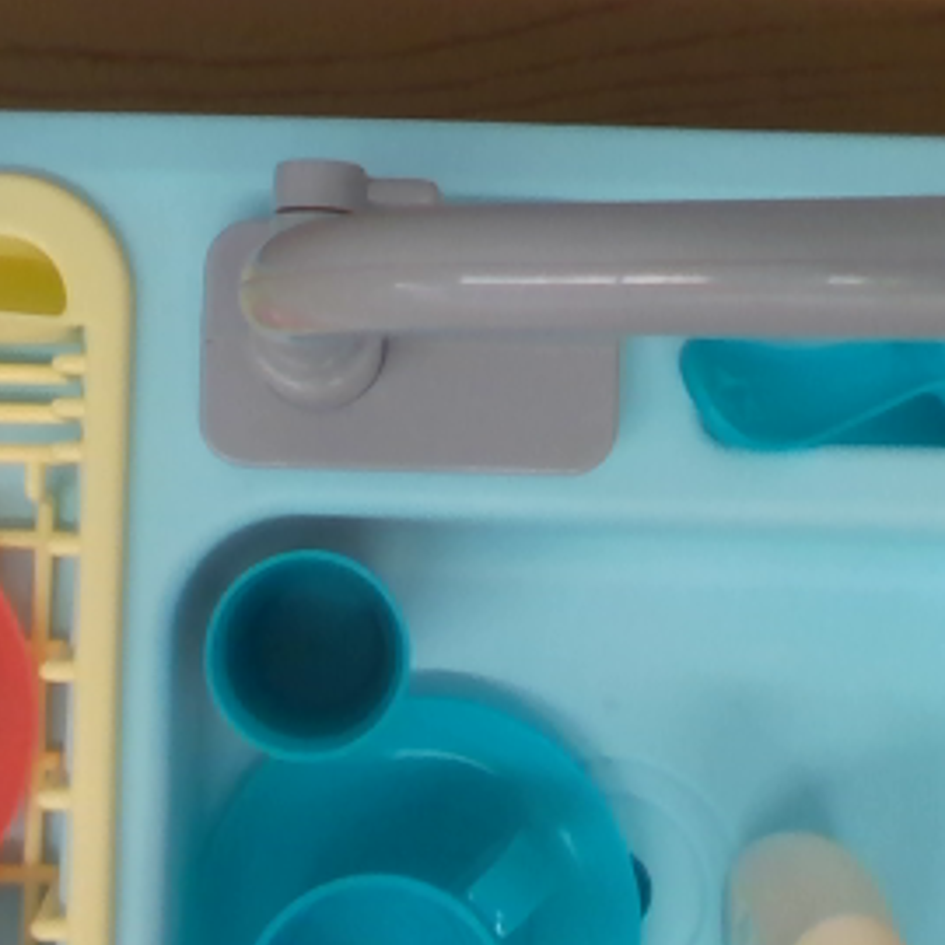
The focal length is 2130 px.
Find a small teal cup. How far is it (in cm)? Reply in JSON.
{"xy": [309, 652], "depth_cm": 48.3}
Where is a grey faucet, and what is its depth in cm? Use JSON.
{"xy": [789, 285], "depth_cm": 25.9}
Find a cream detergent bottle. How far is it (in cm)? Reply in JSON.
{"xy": [810, 943], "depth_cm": 41.1}
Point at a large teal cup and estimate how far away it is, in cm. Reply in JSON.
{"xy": [421, 897], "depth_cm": 47.1}
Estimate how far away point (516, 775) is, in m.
0.484
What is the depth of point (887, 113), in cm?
54.8
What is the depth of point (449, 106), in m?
0.549
